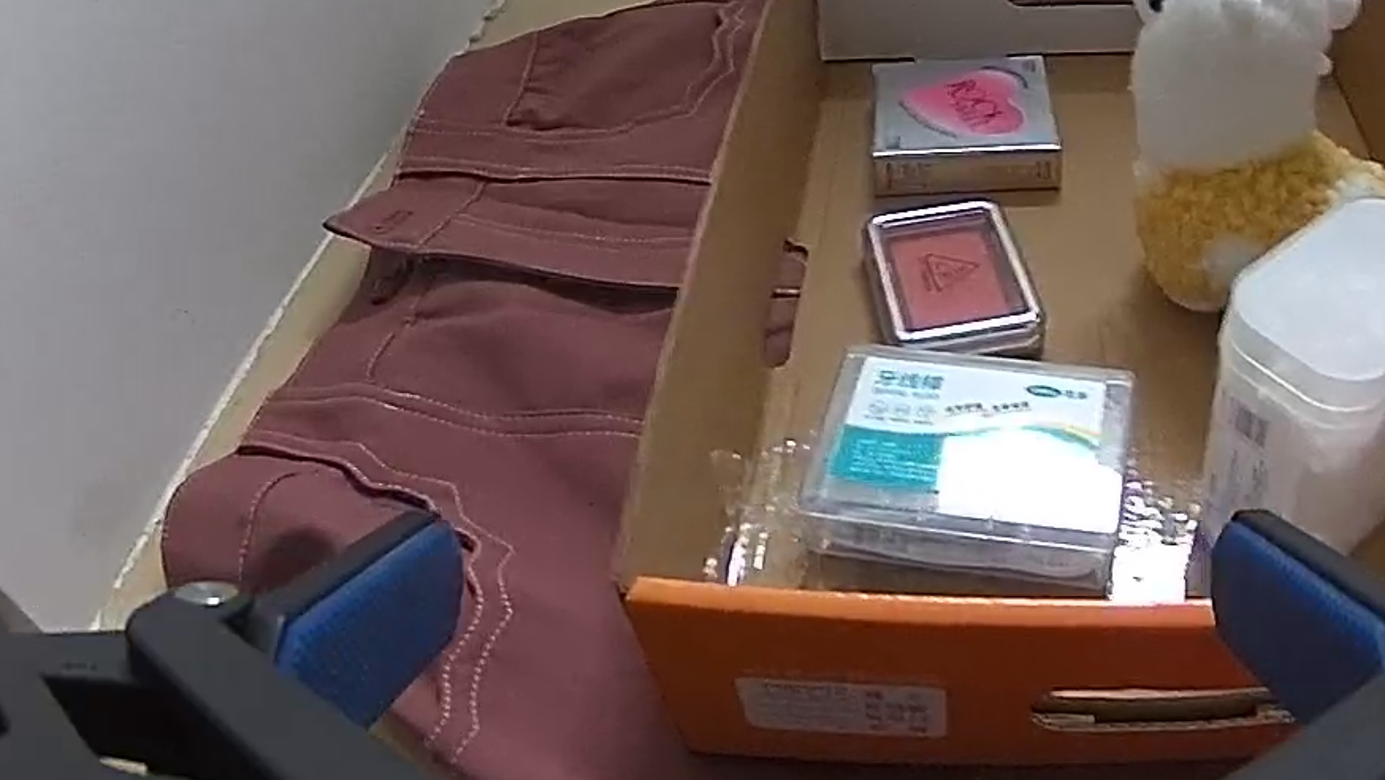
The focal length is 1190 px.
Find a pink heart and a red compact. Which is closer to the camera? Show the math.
Pink heart: pixel (975, 103), depth ≈ 44.4 cm
Red compact: pixel (948, 268), depth ≈ 37.8 cm
Compare the depths: 37.8 < 44.4
Answer: red compact
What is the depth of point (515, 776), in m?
0.251
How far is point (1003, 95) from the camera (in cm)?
44.8
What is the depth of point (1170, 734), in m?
0.233
